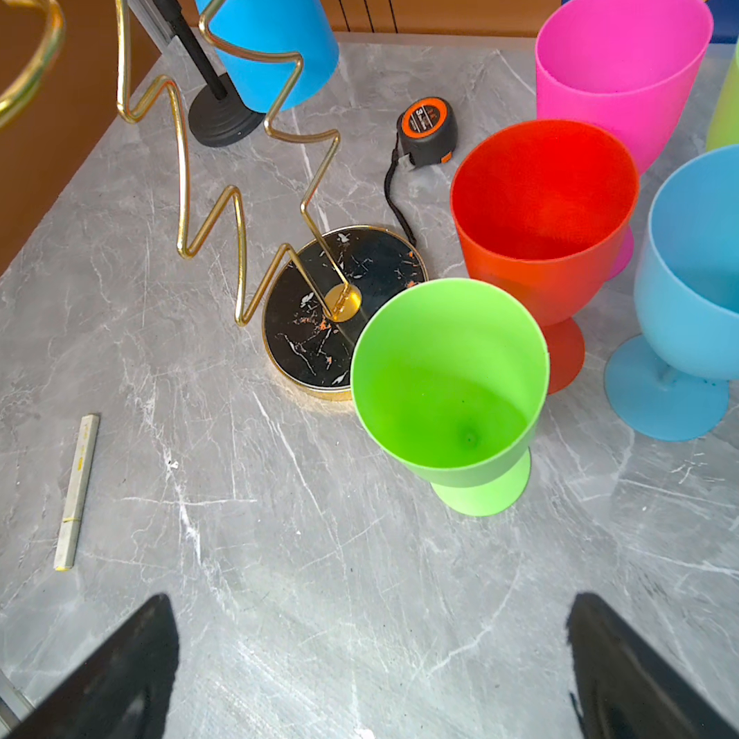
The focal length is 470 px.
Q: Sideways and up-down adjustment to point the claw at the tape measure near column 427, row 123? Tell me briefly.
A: The offset is 4.6 cm right and 7.3 cm up.
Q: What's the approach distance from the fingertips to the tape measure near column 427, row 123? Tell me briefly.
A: 42.3 cm in the pointing direction.
